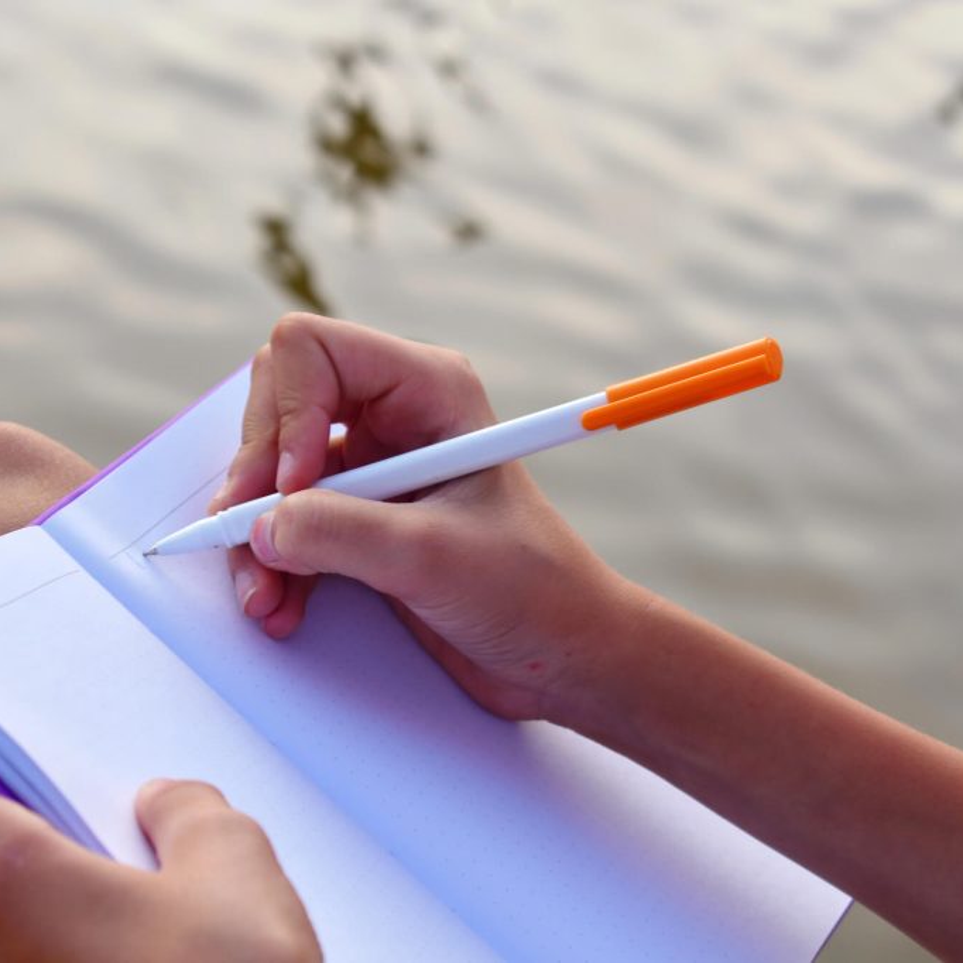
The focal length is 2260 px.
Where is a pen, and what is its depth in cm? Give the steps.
Location: (510, 438)
Opposite edges: (150, 551), (780, 356)
Size in pixels = sqrt((780 - 150)^2 + (551 - 356)^2) = 659 px
Actual size: about 14.2 cm
Depth = focal length * actual size / size in pixels = 2260 * 14.2 / 659 = 48.7 cm
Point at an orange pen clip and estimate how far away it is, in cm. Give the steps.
Location: (688, 384)
Opposite edges: (581, 421), (782, 355)
Size in pixels = sqrt((782 - 581)^2 + (421 - 355)^2) = 212 px
Actual size: about 4.4 cm
Depth = focal length * actual size / size in pixels = 2260 * 4.4 / 212 = 46.9 cm
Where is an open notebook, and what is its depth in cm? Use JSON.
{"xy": [304, 739], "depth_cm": 48.6}
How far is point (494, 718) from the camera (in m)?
0.524
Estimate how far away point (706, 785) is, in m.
0.513
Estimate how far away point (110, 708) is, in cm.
45.7
